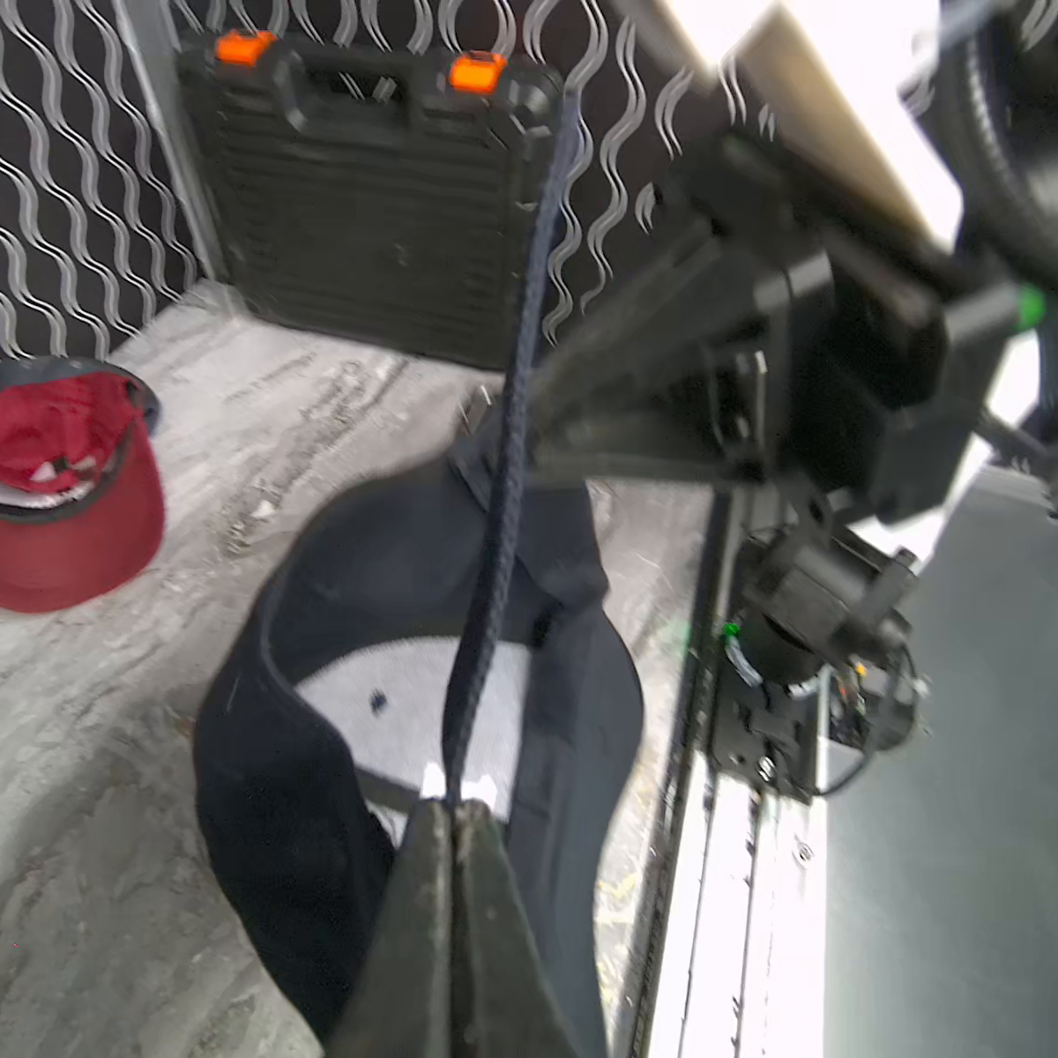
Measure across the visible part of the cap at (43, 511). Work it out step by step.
Actual span ≈ 21.0 cm
Edges: (13, 386), (66, 607)
Span in pixels = sqrt((66 - 13)^2 + (607 - 386)^2) = 227 px
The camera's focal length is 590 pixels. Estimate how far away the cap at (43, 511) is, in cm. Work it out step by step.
Distance from the camera = focal length * actual span / span in pixels = 590 * 21.0 / 227 = 54.6 cm
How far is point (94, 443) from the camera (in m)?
0.569
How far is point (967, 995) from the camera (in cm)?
34.7
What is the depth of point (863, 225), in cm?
14.6
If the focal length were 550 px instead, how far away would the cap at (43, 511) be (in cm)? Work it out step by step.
Distance from the camera = focal length * actual span / span in pixels = 550 * 21.0 / 227 = 50.9 cm
